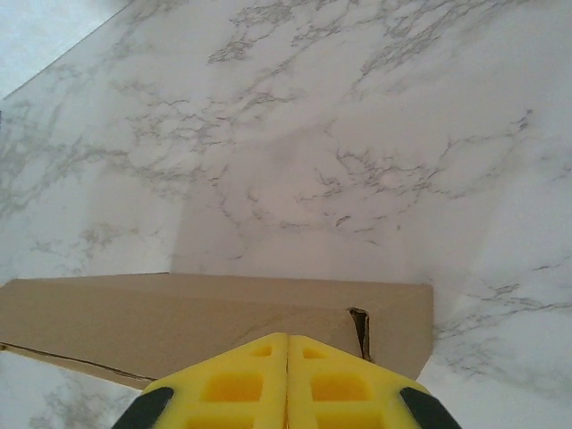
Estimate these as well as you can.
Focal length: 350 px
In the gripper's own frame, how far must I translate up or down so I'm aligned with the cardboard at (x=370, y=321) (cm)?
It's 2.4cm down in the gripper's frame.
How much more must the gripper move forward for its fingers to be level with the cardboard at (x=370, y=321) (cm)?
4.1cm forward.
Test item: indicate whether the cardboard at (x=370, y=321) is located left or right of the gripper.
The answer is right.
